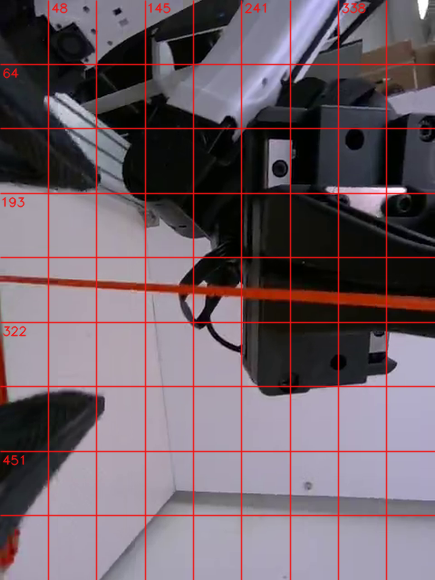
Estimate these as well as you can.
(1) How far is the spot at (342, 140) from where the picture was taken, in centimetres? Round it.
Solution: 12
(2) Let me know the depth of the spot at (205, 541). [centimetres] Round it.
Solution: 66
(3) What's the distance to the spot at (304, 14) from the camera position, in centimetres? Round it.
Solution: 23
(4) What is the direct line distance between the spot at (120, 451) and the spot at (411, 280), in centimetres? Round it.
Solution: 67
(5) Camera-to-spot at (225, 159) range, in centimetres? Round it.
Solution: 21
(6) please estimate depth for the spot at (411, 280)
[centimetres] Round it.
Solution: 8
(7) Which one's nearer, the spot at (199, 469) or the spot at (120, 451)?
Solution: spot at (120, 451)
